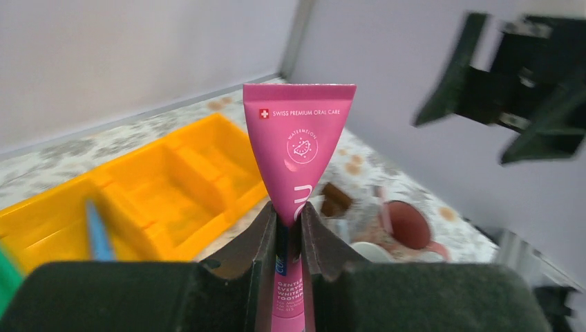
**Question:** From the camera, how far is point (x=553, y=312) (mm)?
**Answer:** The camera sees point (x=553, y=312) at a depth of 384 mm.

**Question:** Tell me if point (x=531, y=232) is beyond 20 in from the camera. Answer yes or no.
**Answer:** Yes

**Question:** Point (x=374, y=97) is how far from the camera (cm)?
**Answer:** Seen from the camera, point (x=374, y=97) lies at a depth of 78.8 cm.

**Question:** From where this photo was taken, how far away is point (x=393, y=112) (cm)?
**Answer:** Point (x=393, y=112) has a depth from the camera of 77.1 cm.

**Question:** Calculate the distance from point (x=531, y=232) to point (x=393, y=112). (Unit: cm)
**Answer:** The vector from point (x=531, y=232) to point (x=393, y=112) has a length of 42.3 cm.

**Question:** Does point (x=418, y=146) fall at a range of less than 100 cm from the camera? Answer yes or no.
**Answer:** Yes

